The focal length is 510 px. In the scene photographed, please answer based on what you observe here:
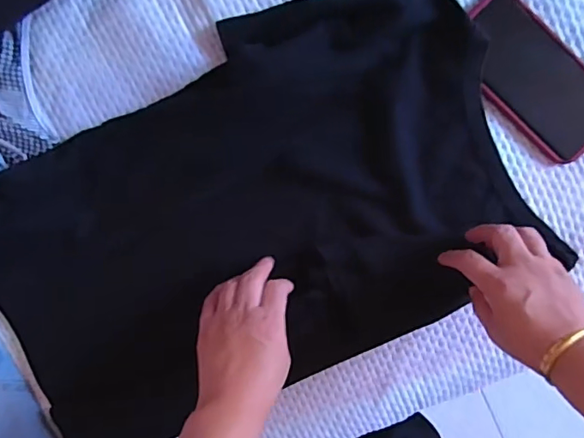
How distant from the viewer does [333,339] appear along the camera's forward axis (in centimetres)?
51.8

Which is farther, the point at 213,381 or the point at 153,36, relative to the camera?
the point at 153,36

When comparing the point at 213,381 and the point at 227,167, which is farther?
the point at 227,167

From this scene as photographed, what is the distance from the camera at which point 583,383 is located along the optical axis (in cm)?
37.7

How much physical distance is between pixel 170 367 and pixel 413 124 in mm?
368

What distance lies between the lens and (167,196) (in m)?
0.545

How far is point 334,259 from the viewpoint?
1.690ft

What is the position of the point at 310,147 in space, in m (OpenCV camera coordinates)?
(0.017, -0.067, 0.508)

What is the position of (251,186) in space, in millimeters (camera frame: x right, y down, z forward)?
(-42, -31, 526)

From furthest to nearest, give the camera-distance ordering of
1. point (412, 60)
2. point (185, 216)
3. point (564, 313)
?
point (185, 216) → point (412, 60) → point (564, 313)

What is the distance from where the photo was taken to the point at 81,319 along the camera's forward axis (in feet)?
1.826

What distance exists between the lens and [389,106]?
50.3cm

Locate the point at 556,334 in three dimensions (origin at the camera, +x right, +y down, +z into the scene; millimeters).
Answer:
(210, 93, 408)

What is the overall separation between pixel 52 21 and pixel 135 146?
0.142m

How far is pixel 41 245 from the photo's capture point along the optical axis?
0.533m

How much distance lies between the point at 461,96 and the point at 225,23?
234mm

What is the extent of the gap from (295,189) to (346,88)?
0.352 ft

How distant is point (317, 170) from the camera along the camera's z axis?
510 millimetres

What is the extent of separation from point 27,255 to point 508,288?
18.52 inches

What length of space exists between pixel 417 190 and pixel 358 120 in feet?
0.295

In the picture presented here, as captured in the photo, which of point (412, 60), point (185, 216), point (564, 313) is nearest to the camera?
point (564, 313)

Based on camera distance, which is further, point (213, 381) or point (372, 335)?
point (372, 335)

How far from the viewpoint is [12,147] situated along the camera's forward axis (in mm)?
522
